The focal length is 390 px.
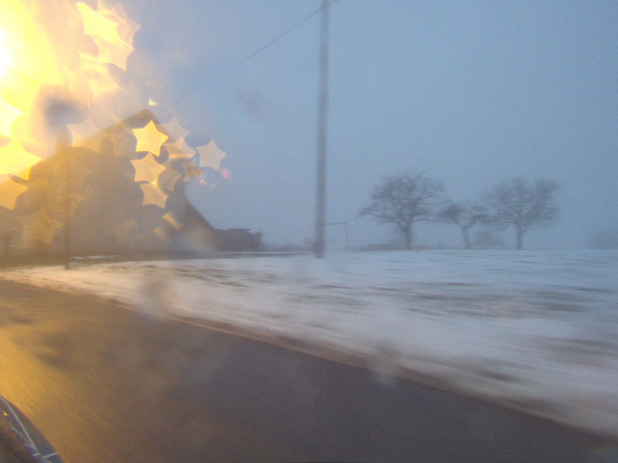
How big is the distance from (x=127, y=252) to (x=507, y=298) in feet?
91.2

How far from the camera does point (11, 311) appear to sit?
8.96 meters

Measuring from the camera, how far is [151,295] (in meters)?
9.67

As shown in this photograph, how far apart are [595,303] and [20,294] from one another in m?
14.5

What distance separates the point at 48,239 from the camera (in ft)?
83.0

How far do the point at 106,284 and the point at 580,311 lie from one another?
12.2 meters

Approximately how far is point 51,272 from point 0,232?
59.2ft

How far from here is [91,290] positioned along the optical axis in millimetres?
11221

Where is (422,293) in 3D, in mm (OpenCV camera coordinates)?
(2246, 1201, 7531)

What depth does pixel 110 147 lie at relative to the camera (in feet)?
93.0

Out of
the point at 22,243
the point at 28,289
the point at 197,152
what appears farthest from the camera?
the point at 22,243

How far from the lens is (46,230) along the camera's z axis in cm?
2504

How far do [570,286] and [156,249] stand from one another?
92.8 feet

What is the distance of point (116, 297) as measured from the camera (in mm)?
10004

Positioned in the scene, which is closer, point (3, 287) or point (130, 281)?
point (130, 281)

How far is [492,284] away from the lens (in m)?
8.82

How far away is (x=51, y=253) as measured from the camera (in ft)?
83.1

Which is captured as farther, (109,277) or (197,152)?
(109,277)

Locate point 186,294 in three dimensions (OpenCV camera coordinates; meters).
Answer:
(-2.97, 1.50, 9.48)

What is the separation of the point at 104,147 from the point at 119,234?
6075 millimetres

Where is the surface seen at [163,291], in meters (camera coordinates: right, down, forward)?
(-3.75, 1.51, 10.11)

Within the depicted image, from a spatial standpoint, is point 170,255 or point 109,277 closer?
point 109,277

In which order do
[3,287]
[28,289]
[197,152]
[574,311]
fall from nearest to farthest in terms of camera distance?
[197,152]
[574,311]
[28,289]
[3,287]
